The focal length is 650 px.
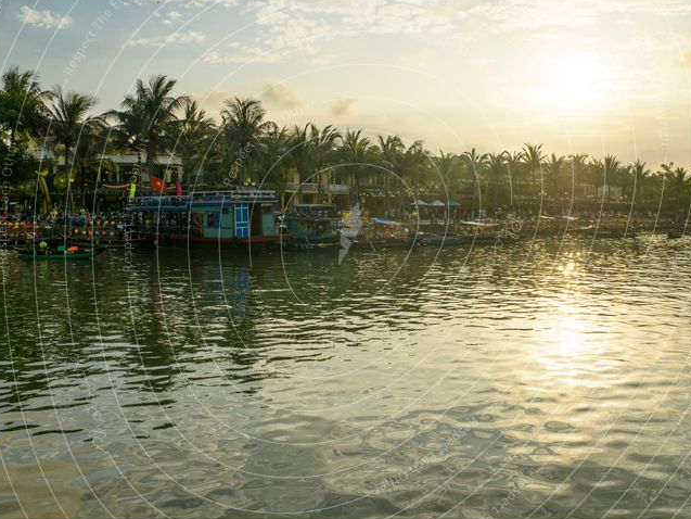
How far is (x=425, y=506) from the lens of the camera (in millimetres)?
9363

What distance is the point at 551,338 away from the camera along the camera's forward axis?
21.3 metres

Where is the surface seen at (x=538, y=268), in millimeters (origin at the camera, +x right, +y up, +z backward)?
(14183, -681, -47320)

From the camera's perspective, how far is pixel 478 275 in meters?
41.9

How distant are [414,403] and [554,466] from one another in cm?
408

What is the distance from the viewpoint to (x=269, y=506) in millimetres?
9353

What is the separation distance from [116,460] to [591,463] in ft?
26.3

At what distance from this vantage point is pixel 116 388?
15202 mm

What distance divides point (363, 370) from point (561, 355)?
241 inches

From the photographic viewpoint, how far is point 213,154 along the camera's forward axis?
77170 mm

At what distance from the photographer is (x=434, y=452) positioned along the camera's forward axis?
37.3 ft

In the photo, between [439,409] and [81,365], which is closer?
[439,409]

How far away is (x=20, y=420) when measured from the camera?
42.3 ft

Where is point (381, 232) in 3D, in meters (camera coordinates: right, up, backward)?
(4.09, 3.03, -73.68)

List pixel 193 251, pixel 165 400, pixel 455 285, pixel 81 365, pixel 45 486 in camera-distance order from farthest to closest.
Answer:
pixel 193 251
pixel 455 285
pixel 81 365
pixel 165 400
pixel 45 486

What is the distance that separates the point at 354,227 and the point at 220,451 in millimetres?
64257

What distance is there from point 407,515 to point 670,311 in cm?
2248

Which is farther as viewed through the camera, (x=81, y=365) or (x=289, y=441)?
(x=81, y=365)

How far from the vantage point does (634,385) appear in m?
15.6

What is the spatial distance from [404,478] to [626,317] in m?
18.7

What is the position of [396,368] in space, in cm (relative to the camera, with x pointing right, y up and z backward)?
(137, -292, -1726)

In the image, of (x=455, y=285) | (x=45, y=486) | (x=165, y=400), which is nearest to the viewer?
(x=45, y=486)

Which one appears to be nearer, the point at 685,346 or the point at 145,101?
the point at 685,346
